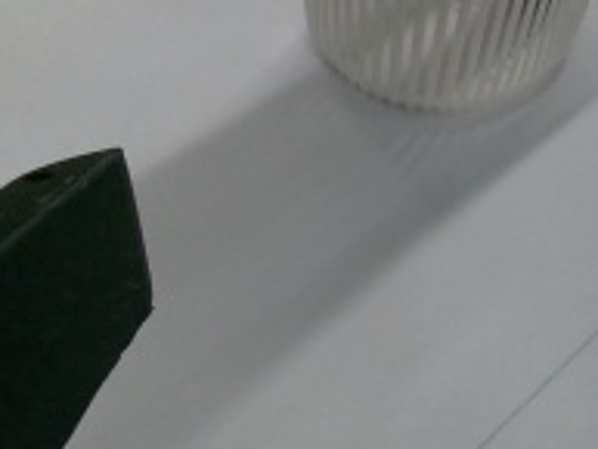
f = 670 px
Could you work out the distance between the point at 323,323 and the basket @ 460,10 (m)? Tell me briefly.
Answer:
Roughly 0.117 meters in a straight line.
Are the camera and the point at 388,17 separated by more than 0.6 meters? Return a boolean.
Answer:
False
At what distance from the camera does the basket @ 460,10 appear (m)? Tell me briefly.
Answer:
I'd say 0.228 meters.
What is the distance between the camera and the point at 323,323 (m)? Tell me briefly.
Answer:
Roughly 0.224 meters.
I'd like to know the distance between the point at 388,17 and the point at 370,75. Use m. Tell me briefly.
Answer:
Best guess: 0.032 meters.
